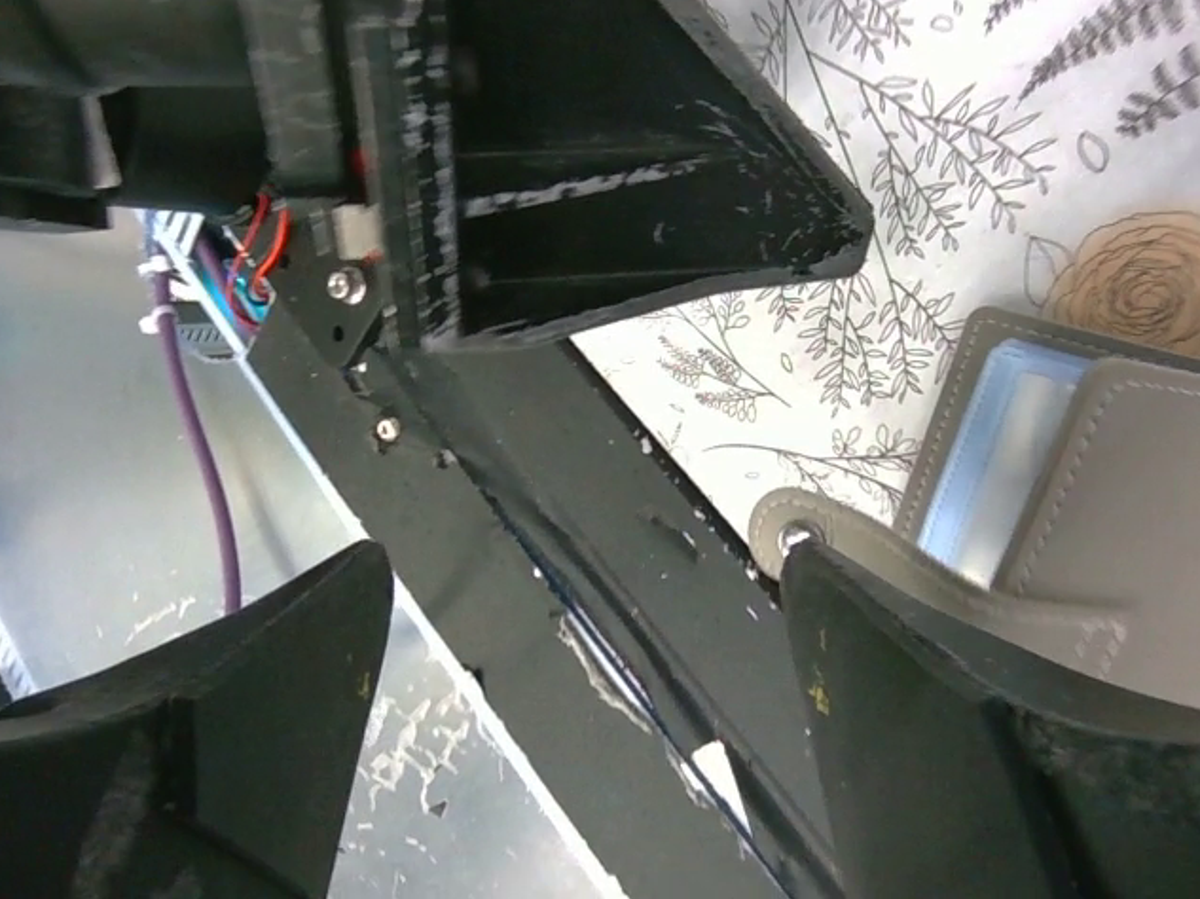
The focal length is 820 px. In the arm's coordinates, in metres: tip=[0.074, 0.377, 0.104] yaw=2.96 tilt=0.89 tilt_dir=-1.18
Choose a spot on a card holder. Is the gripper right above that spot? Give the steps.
Card holder: pixel (1181, 503)
Where the gripper would land: (785, 471)
Error right in the picture ≈ 0.090 m
Error up in the picture ≈ 0.009 m, after correcting for the viewing angle (in raw pixels, the point is below the landing spot)
Picture right, in the arm's axes = (cos(yaw), sin(yaw)) = (cos(2.96), sin(2.96)) = (-0.984, 0.181)
Picture up, in the arm's axes = (-sin(yaw), cos(yaw)) = (-0.181, -0.984)
Move = error right × picture right + error up × picture up = 0.090 × (-0.984, 0.181) + 0.009 × (-0.181, -0.984) = (-0.090, 0.007) m
New position = tip + move = (0.074, 0.377) + (-0.090, 0.007) = (-0.016, 0.384) m
Length of the move = √((-0.090)² + 0.007²) = 0.090 m
Lined up (within 0.02 m)? 0.090 ≥ 0.02, so no
